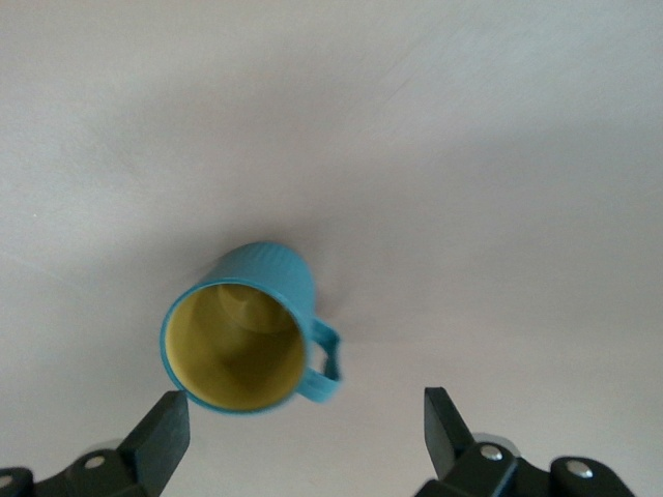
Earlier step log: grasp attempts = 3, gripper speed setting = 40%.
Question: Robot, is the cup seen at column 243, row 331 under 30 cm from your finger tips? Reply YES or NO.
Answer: YES.

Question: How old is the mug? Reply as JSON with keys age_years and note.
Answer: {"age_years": null, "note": "can't tell the mug's age from a photo"}

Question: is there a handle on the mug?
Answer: Yes, it has one.

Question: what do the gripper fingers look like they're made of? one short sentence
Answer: They look like black plastic held with metal screws.

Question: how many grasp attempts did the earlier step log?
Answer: 3 attempts

